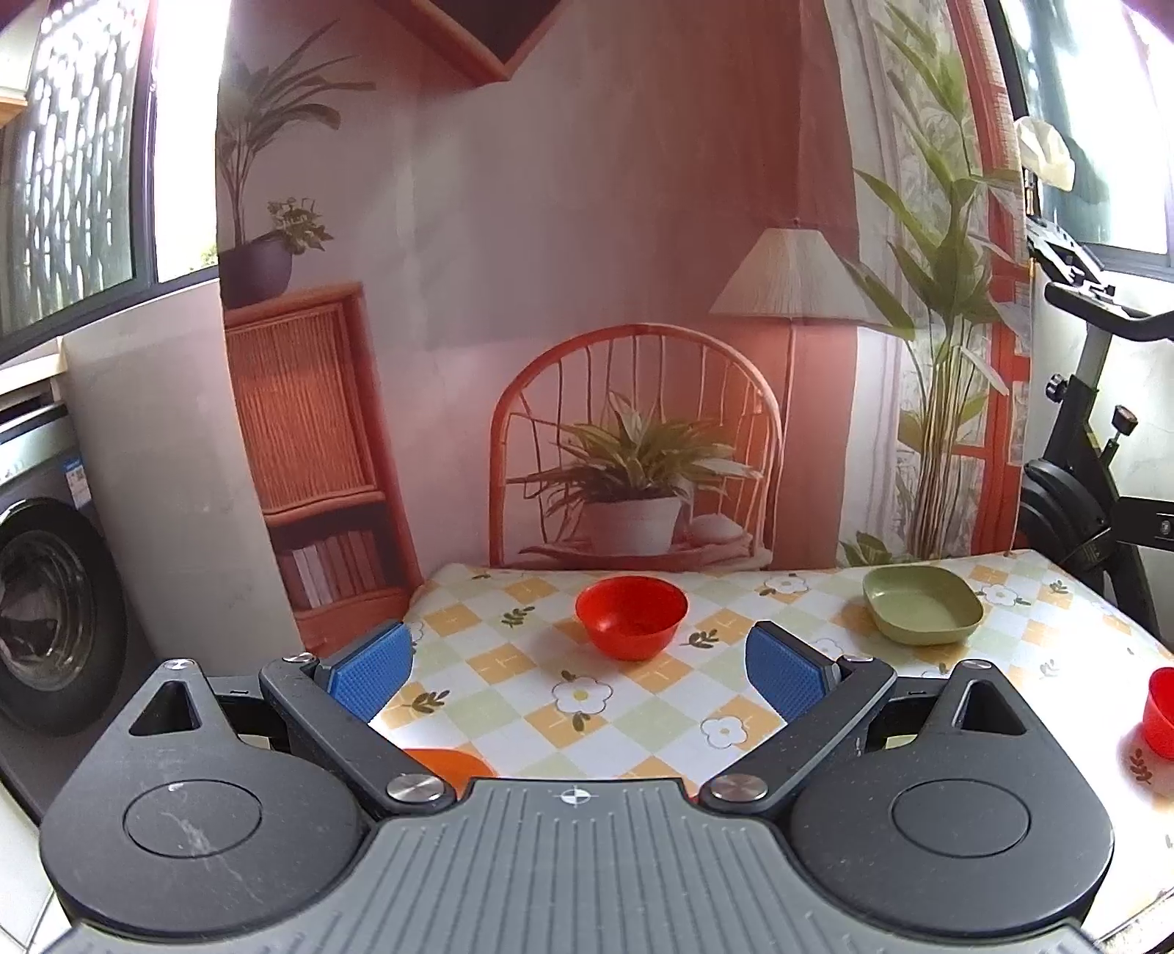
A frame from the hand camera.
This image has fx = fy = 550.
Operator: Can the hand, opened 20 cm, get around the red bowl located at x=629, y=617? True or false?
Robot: True
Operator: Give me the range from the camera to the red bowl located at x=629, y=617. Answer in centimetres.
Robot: 60.6
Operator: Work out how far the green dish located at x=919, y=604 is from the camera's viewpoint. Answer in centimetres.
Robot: 57.8
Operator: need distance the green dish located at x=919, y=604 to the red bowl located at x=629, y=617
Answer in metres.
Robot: 0.367
